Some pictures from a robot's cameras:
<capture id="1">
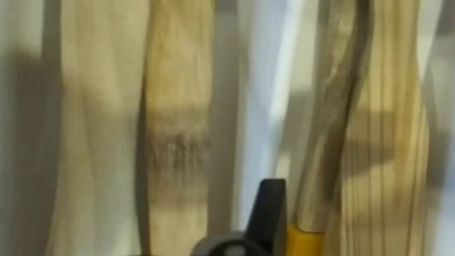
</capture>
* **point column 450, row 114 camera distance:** 22.1cm.
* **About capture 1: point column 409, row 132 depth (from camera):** 21.1cm.
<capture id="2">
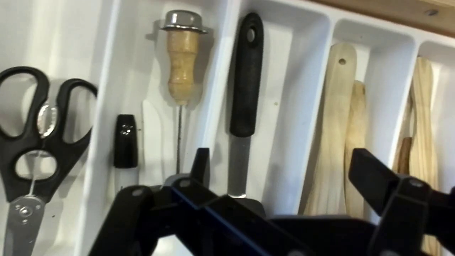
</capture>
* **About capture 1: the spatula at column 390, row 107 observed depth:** 20.6cm.
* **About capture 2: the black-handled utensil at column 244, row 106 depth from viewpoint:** 26.4cm.
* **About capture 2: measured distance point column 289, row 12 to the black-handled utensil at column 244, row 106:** 10.9cm.
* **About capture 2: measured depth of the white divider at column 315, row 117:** 25.2cm.
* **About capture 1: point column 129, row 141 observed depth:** 19.6cm.
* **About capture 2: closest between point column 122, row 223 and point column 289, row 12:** Point column 122, row 223.
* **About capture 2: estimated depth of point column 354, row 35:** 28.4cm.
